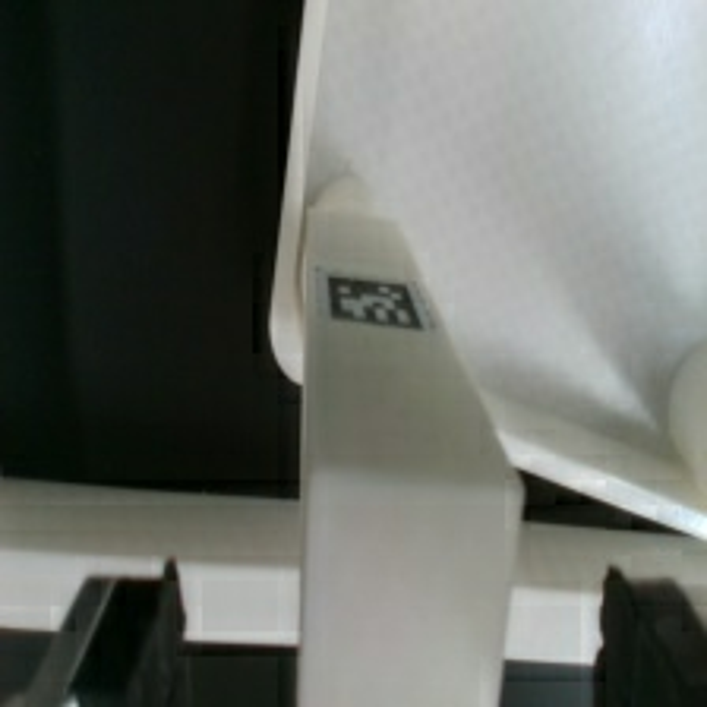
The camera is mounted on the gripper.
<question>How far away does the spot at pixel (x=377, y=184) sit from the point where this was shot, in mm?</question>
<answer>197mm</answer>
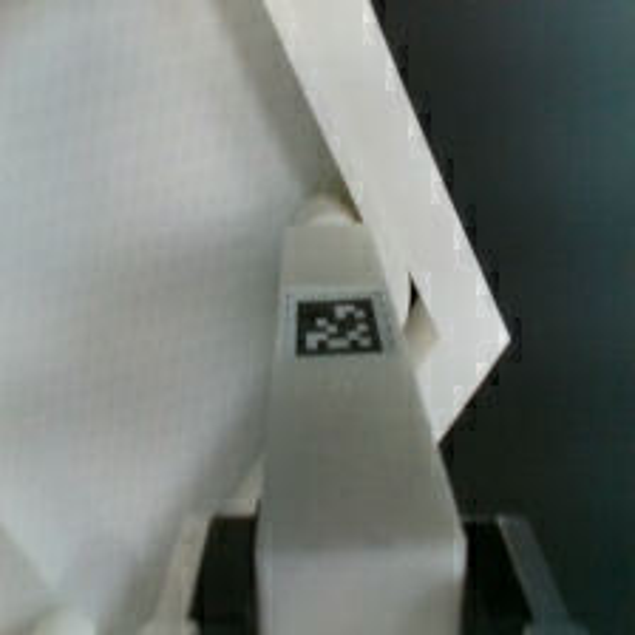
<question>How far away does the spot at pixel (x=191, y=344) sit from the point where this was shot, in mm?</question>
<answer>192mm</answer>
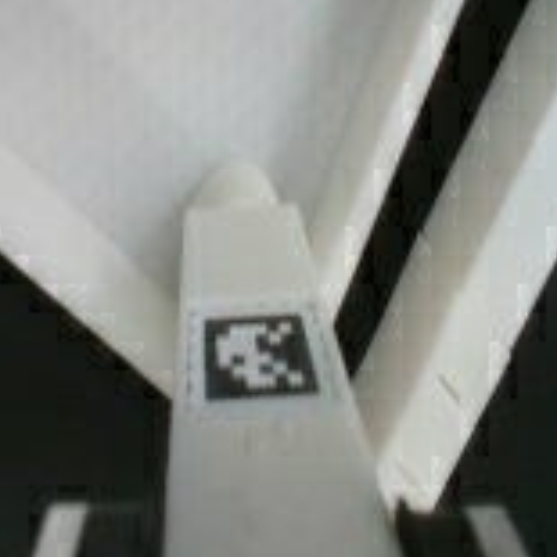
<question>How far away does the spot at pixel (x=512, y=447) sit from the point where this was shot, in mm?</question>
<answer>222mm</answer>
